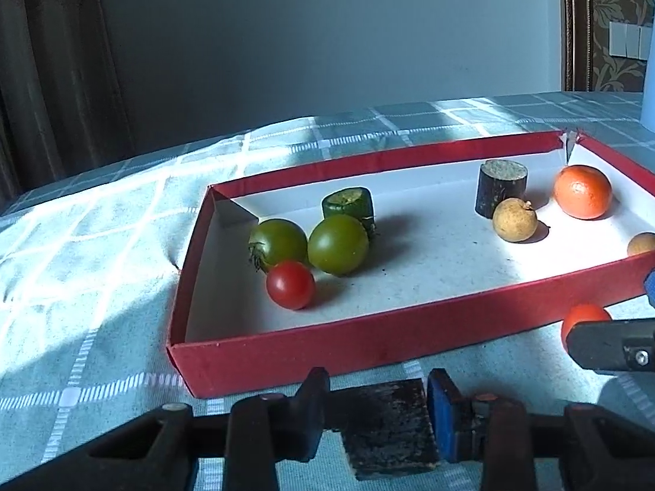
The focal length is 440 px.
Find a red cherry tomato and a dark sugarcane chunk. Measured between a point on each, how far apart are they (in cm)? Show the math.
Red cherry tomato: at (291, 286), depth ≈ 22.3 cm
Dark sugarcane chunk: at (502, 179), depth ≈ 28.2 cm
Gap in the image plane ≈ 14.4 cm
Depth gap = 28.2 - 22.3 = 5.9 cm
Distance = sqrt(gap in the image plane^2 + depth gap^2) = sqrt(14.4^2 + 5.9^2) = 15.6 cm
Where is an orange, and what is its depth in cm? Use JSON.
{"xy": [581, 189], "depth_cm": 28.0}
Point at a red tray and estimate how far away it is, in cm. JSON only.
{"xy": [387, 323], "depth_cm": 17.6}
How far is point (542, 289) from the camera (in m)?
0.188
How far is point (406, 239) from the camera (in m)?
0.285
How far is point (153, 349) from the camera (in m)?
0.213
